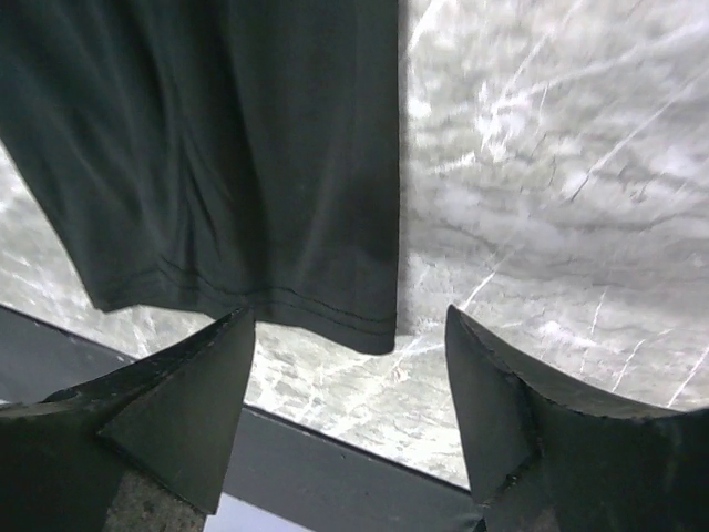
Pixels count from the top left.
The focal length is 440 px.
Between point 259,96 and the hem @ 332,315, the distance is 0.101 meters.
The distance from the camera to the hem @ 332,315 comes out to 0.208 meters.
Point 406,233 appears at a camera distance of 0.181 meters.
Of point 516,410 and point 351,324, the more distant from the viewpoint is point 351,324.
Comparing point 153,206 with point 259,96, the object at greater depth is point 153,206.
